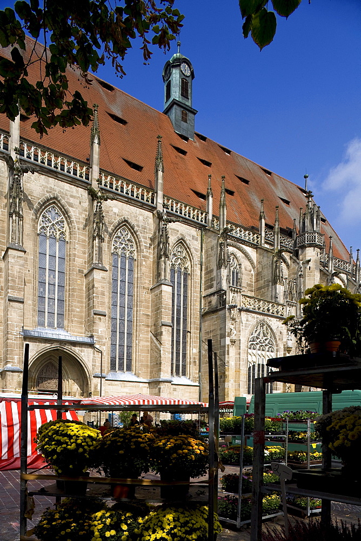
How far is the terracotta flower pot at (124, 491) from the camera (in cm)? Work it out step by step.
Endpoints: (111, 491), (135, 491)
Real size ~ 21.1 cm
Size in the image = 135 - 111 = 24 px
Focal length ~ 500 px
Depth = focal length * real size / size in the image = 500 * 21.1 / 24 = 439.6 cm
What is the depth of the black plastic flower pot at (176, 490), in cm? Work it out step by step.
Endpoints: (160, 487), (189, 487)
Real size ~ 25.4 cm
Size in the image = 189 - 160 = 29 px
Depth = focal length * real size / size in the image = 500 * 25.4 / 29 = 437.9 cm
